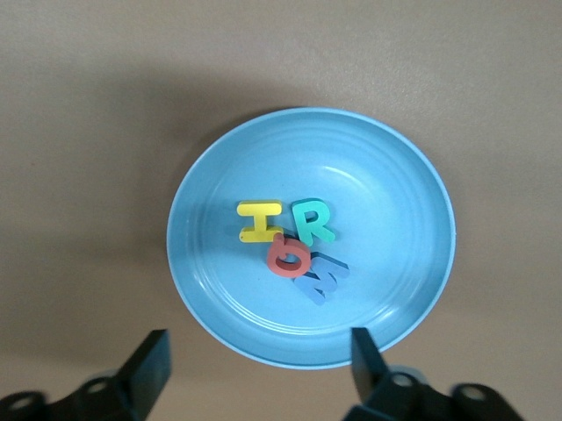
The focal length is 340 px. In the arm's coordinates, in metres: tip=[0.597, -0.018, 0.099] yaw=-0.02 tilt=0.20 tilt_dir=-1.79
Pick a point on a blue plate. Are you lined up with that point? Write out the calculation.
Blue plate: pixel (338, 157)
Going straight down, the gripper lands at: (271, 257)
Gap right in the image ≈ 0.047 m
Gap up in the image ≈ 0.070 m
Image right, in the arm's axes = (cos(yaw), sin(yaw)) = (cos(-0.02), sin(-0.02)) = (1.000, -0.020)
Image up, in the arm's axes = (-sin(yaw), cos(yaw)) = (0.020, 1.000)
Move = gap right × image right + gap up × image up = 0.047 × (1.000, -0.020) + 0.070 × (0.020, 1.000) = (0.048, 0.069) m
New position = tip + move = (0.597, -0.018) + (0.048, 0.069) = (0.645, 0.051) m
Distance to move = √(0.048² + 0.069²) = 0.084 m
Lined up (within 0.02 m)? 0.084 ≥ 0.02, so no
